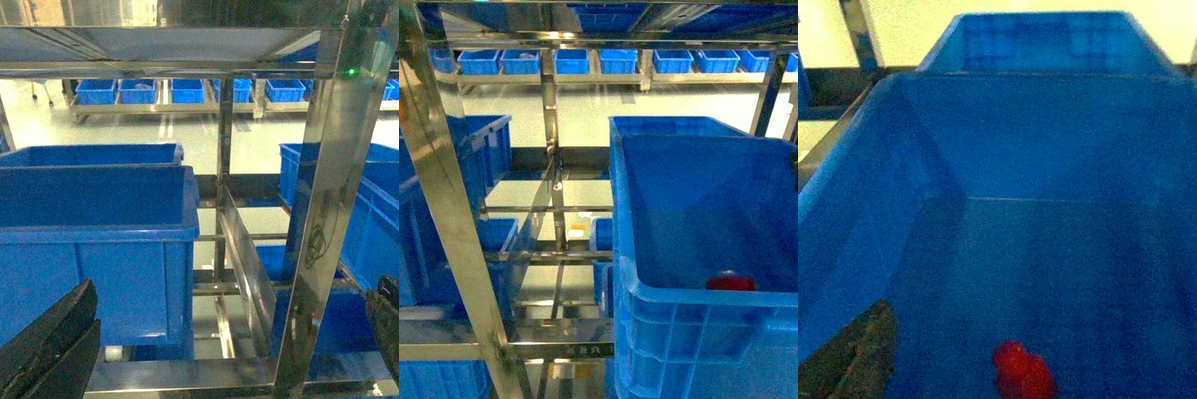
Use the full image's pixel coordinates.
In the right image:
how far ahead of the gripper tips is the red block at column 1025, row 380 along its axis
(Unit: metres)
Looks like 0.140m.

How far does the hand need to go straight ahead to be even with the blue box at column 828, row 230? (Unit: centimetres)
19.4cm or so.

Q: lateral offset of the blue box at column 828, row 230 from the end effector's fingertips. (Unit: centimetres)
15.0cm left, approximately.

